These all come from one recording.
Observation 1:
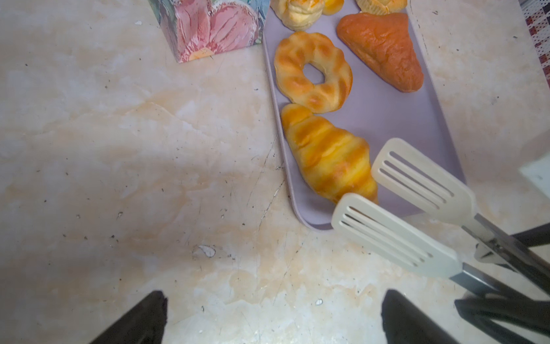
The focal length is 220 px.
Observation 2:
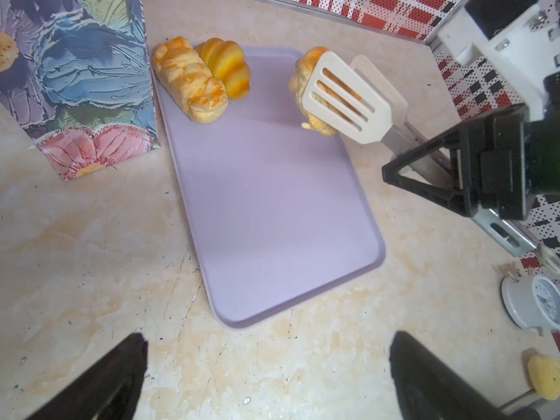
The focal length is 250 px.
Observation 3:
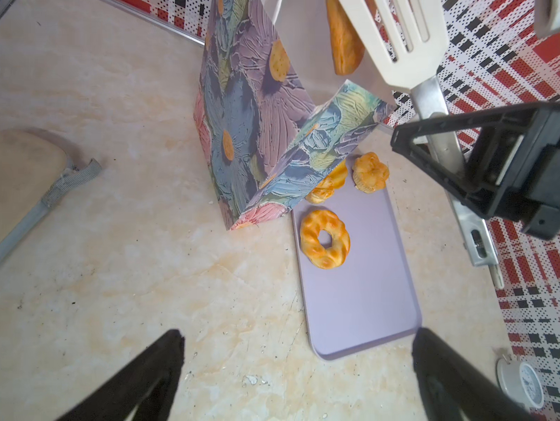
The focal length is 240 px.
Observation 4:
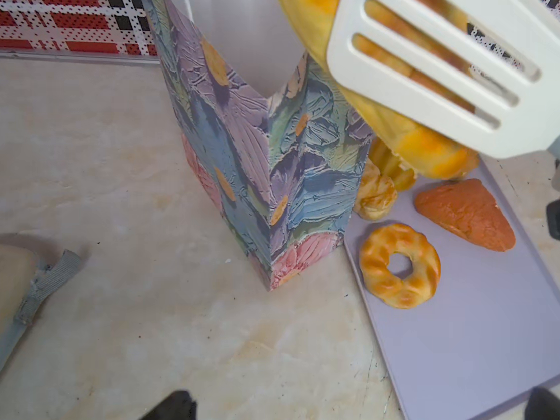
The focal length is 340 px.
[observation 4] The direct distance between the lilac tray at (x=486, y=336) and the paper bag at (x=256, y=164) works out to 13.5 in.
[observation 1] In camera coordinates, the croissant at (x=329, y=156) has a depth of 9.0 in.
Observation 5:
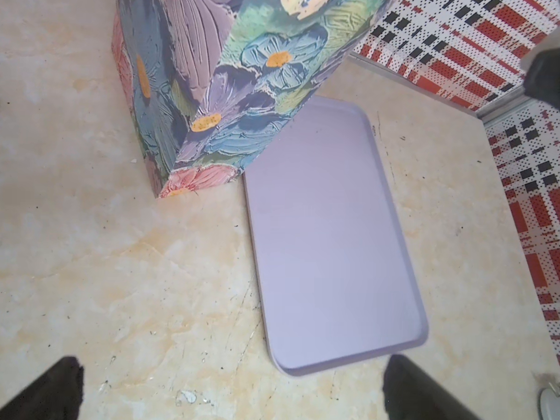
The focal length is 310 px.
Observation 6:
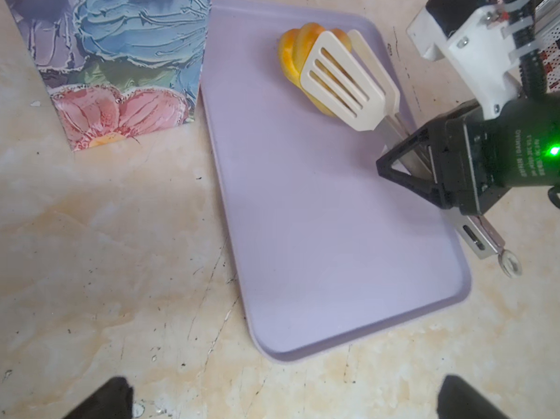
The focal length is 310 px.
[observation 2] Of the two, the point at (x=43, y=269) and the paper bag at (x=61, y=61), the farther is the point at (x=43, y=269).
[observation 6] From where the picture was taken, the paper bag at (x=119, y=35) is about 8.0 in away.
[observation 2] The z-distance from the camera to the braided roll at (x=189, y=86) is 12.1 in.
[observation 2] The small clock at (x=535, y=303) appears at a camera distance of 16.6 in.
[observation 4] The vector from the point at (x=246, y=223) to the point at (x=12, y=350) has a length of 9.3 in.
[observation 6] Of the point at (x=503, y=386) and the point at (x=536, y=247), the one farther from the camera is the point at (x=536, y=247).
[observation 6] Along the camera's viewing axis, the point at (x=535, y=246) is 17.0 in out.
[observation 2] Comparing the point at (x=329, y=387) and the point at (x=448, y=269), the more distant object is the point at (x=448, y=269).
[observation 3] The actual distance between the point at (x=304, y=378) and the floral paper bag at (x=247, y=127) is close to 13.4 in.
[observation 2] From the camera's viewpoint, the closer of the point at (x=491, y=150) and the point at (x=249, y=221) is the point at (x=491, y=150).
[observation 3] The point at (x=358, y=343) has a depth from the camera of 15.9 in.
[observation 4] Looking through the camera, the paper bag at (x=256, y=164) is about 9.5 in away.
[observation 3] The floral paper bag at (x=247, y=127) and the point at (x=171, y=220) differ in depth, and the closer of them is the floral paper bag at (x=247, y=127).
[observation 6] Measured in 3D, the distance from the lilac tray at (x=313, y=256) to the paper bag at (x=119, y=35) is 8.9 in.
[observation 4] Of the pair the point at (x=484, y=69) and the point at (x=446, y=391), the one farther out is the point at (x=446, y=391).
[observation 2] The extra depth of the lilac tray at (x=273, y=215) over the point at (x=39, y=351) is 4.9 in.
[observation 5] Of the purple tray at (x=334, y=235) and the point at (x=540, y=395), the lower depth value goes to the purple tray at (x=334, y=235).
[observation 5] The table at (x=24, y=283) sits 10.2 in from the camera.
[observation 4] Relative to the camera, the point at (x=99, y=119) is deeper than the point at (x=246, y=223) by 7.4 in.
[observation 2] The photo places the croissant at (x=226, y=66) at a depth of 13.4 in.
